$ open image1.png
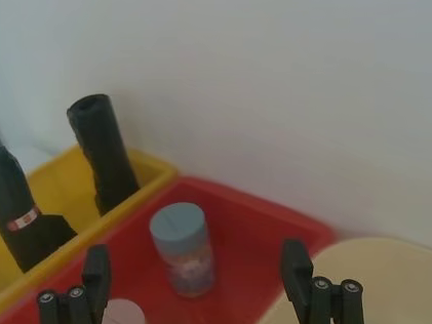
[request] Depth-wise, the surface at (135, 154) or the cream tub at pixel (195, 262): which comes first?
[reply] the cream tub at pixel (195, 262)
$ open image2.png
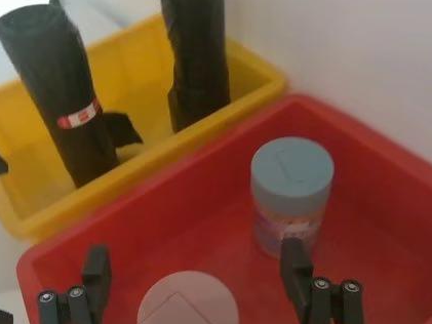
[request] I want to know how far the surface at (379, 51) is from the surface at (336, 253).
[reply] 5.4 in
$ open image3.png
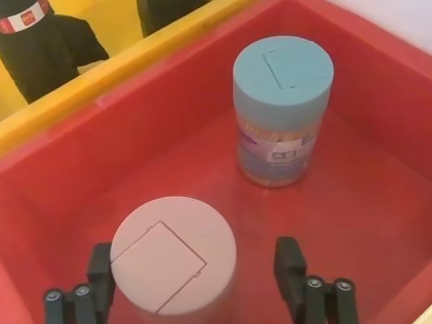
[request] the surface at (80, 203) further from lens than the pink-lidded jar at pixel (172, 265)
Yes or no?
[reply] yes
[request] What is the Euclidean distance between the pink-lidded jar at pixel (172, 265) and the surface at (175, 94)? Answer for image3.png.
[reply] 4.9 in
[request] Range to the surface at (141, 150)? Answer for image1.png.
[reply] 19.3 in
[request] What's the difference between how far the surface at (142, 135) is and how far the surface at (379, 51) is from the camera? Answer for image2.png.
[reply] 5.1 in
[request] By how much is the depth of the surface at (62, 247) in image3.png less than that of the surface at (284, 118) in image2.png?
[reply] 2.9 in
